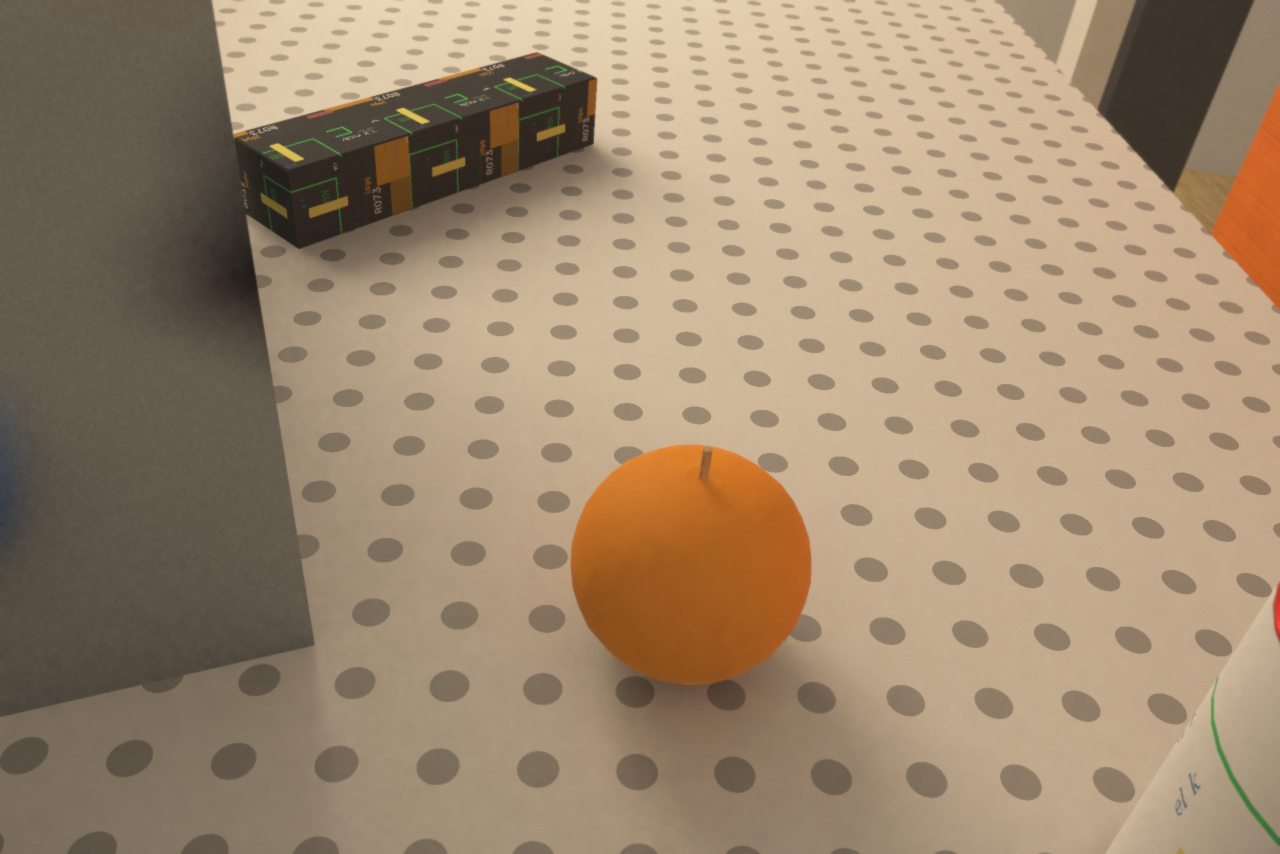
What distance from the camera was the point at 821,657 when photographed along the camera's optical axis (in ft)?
1.05

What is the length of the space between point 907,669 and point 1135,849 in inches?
3.48

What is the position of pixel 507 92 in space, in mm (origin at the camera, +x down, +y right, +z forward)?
(-168, -67, 543)

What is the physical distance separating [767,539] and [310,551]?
148mm

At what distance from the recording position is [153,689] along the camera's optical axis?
0.29 metres

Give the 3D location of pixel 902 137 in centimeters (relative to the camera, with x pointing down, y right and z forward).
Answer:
(-17.1, 15.5, 63.7)

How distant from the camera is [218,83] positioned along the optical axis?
207 mm

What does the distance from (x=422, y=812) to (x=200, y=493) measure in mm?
96

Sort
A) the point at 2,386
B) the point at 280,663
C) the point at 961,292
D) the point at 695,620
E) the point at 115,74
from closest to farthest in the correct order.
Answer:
the point at 115,74 → the point at 2,386 → the point at 695,620 → the point at 280,663 → the point at 961,292

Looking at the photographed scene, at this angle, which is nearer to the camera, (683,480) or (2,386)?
(2,386)

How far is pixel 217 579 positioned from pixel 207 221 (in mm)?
103

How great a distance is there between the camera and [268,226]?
490 mm

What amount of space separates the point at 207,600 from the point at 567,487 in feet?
0.41

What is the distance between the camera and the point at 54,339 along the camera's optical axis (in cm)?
22.6

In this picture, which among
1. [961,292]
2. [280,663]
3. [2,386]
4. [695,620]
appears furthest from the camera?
[961,292]

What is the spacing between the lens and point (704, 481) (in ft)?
0.93

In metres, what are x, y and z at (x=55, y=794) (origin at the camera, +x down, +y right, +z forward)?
(0.090, -0.144, 0.266)

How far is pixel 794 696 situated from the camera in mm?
308

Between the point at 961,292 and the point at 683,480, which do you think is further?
the point at 961,292

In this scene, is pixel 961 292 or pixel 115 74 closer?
pixel 115 74

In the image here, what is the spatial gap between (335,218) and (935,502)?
29.0 cm

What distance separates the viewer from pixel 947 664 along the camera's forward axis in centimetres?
32.1

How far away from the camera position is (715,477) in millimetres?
285
